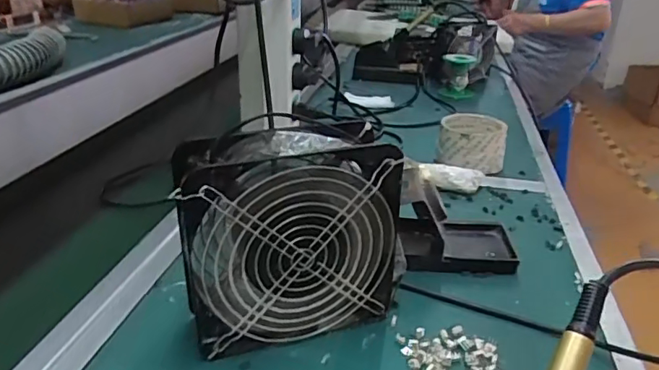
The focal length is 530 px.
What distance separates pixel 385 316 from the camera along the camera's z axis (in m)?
0.416

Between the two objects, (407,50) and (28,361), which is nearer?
(28,361)

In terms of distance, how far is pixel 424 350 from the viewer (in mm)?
382

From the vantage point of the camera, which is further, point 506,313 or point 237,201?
point 506,313

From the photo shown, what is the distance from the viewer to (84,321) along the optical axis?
38.6 centimetres

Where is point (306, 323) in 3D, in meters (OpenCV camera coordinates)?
(-0.017, 0.102, 0.388)

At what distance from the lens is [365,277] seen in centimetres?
39.1

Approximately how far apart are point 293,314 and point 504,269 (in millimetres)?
206

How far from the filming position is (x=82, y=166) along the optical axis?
0.641 m

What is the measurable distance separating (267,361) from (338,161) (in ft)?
0.506

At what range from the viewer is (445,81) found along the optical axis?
1.074 meters

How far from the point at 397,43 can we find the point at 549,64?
0.936 metres

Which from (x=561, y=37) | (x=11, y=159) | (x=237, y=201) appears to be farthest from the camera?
(x=561, y=37)

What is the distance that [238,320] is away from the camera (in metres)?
0.365

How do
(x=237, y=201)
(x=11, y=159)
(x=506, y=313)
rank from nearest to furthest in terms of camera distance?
(x=237, y=201), (x=506, y=313), (x=11, y=159)

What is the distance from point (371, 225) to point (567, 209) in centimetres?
32.2

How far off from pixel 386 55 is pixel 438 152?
1.560 feet

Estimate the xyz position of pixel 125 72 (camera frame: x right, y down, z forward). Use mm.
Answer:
(-344, -190, 899)

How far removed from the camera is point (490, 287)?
45.9 cm

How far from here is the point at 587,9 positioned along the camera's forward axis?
166.6cm

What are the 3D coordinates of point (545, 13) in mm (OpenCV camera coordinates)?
(722, -574, 1748)

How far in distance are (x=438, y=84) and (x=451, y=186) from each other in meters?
0.497

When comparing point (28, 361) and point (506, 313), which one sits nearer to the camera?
point (28, 361)
